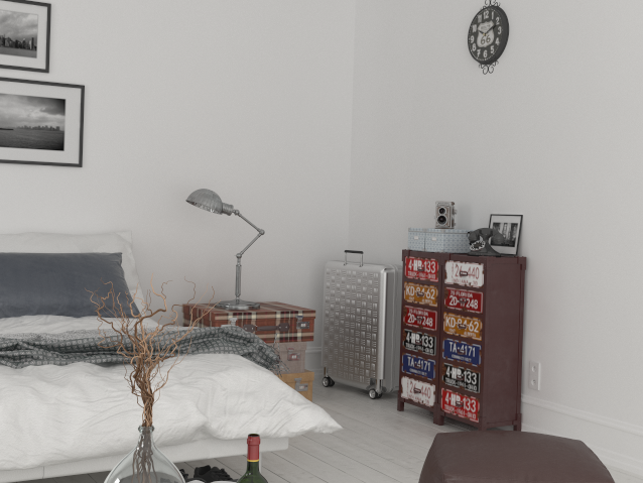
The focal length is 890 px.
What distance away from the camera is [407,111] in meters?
5.65

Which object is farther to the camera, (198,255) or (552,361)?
(198,255)

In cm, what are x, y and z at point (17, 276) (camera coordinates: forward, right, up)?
(457, -155, -18)

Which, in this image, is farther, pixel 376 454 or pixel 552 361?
pixel 552 361

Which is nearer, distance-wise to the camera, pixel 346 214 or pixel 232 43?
pixel 232 43

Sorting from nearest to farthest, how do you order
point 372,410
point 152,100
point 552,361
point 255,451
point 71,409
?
point 255,451
point 71,409
point 552,361
point 372,410
point 152,100

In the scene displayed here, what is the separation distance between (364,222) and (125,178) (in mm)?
1633

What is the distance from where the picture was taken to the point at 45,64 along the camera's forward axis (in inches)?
204

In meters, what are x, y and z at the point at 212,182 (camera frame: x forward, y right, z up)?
(5.73, -0.70, 0.38)

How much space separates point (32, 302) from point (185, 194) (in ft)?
4.61

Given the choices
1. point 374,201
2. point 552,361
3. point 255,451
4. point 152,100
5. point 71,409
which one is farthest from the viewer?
point 374,201

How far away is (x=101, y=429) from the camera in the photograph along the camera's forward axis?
3.03m

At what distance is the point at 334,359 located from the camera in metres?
5.78

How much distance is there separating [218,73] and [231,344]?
251cm

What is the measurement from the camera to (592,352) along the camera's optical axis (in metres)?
4.30

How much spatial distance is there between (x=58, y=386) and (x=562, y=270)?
255 centimetres

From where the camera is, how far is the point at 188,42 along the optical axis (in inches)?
221

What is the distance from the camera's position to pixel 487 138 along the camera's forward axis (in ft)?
16.3

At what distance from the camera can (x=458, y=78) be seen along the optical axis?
521 cm

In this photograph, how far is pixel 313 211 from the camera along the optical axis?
6.11 metres

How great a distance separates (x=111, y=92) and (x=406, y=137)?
1846mm

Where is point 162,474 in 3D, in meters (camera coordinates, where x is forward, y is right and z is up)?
(2.12, -0.37, -0.55)

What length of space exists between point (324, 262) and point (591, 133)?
2359 millimetres
